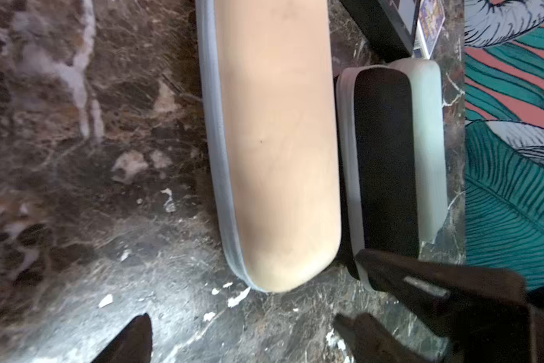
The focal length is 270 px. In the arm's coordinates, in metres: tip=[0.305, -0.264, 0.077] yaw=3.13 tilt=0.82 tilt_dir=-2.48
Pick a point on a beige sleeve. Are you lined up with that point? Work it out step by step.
Beige sleeve: at (274, 121)
Where the gripper would land, going straight down: (174, 275)
Gap right in the picture ≈ 0.030 m
Gap up in the picture ≈ 0.074 m
Picture right, in the arm's axes = (cos(yaw), sin(yaw)) = (cos(3.13), sin(3.13)) = (-1.000, 0.012)
Picture up, in the arm's axes = (-sin(yaw), cos(yaw)) = (-0.012, -1.000)
Move = gap right · picture right + gap up · picture up = 0.030 · (-1.000, 0.012) + 0.074 · (-0.012, -1.000) = (-0.031, -0.074) m
Goal = tip + move = (0.305, -0.264) + (-0.031, -0.074) = (0.274, -0.338) m
Distance to move = √((-0.031)² + (-0.074)²) = 0.080 m
Lined up (within 0.02 m)? 0.080 ≥ 0.02, so no
